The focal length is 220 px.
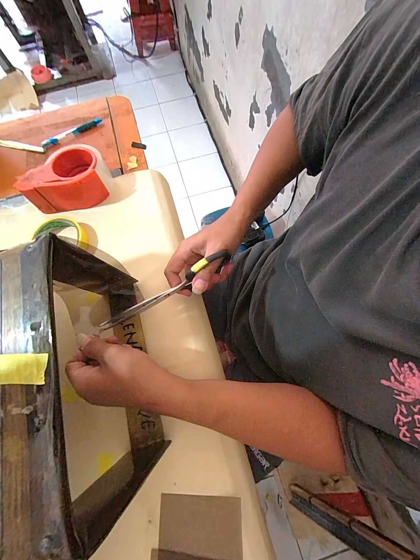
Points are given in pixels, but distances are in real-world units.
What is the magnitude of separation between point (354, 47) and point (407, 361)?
0.29m

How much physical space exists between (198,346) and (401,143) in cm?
31.2

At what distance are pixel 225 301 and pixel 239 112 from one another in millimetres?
965

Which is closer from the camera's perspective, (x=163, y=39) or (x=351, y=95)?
(x=351, y=95)

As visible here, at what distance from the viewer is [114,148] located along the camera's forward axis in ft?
1.50

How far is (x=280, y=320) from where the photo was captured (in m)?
0.35

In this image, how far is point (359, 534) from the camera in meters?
0.66

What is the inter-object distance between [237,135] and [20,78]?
2083 millimetres

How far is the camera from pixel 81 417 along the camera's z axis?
0.988ft

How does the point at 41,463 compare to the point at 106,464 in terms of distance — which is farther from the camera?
the point at 106,464

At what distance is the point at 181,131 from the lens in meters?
1.66

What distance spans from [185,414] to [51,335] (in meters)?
0.17

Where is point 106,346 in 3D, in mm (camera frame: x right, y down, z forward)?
(-122, 78, 254)

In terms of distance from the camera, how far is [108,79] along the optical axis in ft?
6.21

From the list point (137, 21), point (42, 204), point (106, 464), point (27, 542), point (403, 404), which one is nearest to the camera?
point (27, 542)

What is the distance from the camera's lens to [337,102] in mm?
232

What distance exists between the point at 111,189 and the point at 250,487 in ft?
1.71

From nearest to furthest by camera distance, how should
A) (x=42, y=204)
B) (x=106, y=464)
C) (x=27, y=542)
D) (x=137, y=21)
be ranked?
(x=27, y=542) < (x=106, y=464) < (x=42, y=204) < (x=137, y=21)

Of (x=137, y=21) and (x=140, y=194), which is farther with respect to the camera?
(x=137, y=21)

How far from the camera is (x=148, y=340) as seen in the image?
0.32 meters

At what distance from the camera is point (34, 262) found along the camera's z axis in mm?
175

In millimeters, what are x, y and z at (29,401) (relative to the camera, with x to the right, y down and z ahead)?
(-122, 82, 146)

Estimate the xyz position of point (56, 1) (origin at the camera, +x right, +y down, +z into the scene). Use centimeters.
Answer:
(-113.5, -206.4, 160.1)
